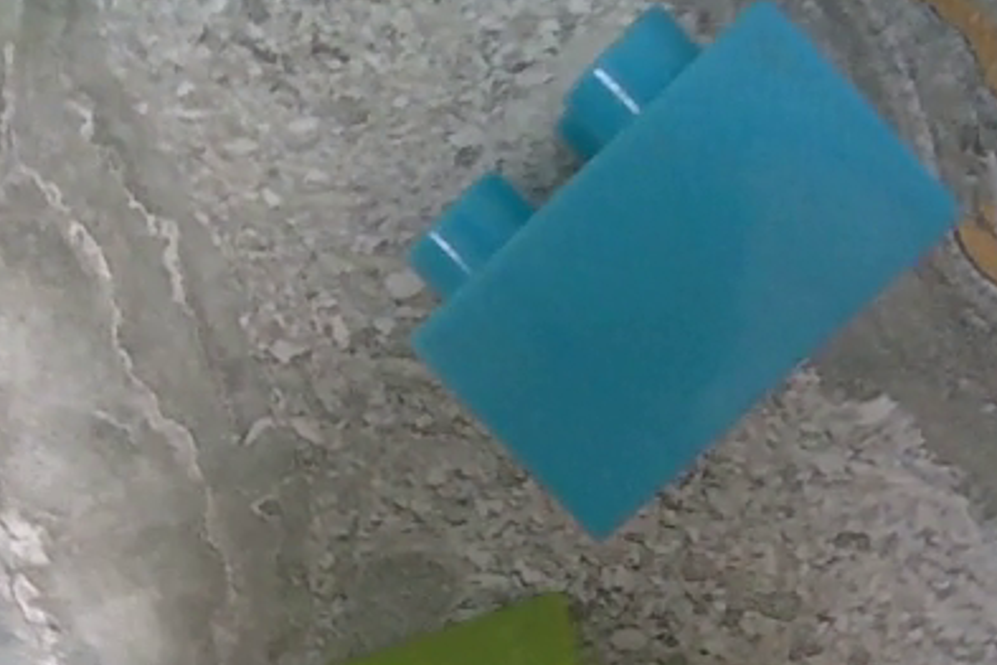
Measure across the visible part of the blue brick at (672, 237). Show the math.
True size ≈ 3.2 cm
Edge pixels: (477, 418), (844, 79)
Size in pixels = √((844 - 477)² + (418 - 79)²) = 500 px
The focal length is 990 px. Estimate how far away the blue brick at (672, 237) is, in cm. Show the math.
Distance from the camera = focal length · true size / size in pixels = 990 · 3.2 / 500 = 6.3 cm
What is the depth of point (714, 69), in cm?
6.2
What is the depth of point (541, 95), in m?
0.09
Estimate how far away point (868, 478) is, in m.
0.10
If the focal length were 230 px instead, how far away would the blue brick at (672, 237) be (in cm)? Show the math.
Distance from the camera = focal length · true size / size in pixels = 230 · 3.2 / 500 = 1.5 cm
